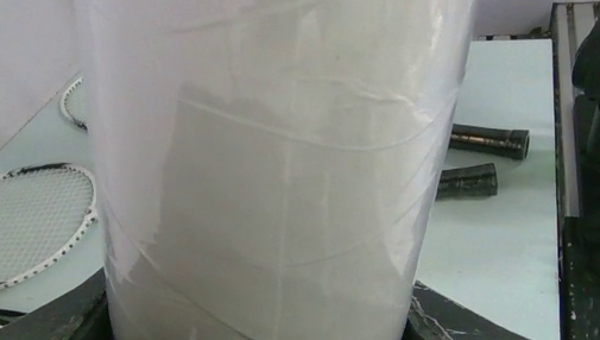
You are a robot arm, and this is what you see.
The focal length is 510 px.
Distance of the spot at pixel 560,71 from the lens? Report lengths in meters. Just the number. 0.604
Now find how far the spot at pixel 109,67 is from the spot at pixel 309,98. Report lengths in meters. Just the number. 0.026
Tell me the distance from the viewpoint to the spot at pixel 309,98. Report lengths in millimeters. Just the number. 61
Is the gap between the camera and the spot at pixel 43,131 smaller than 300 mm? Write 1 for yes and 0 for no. 0
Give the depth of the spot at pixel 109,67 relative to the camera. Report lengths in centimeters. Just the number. 6.5
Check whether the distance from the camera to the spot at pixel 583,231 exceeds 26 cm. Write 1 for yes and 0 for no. 1
